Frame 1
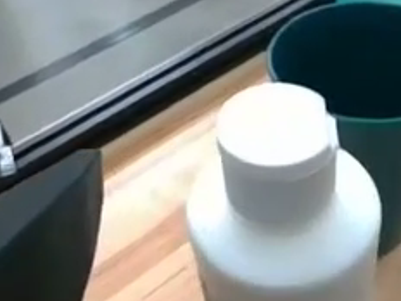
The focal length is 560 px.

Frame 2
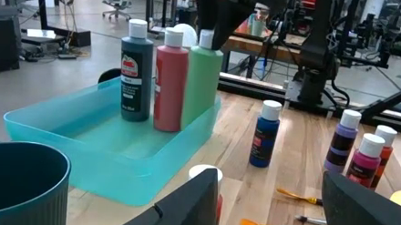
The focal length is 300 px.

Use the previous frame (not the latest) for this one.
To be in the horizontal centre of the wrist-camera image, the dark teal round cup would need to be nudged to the left.
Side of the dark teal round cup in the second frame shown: left.
